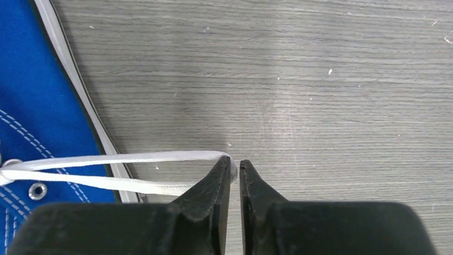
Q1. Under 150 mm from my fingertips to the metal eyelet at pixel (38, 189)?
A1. Yes

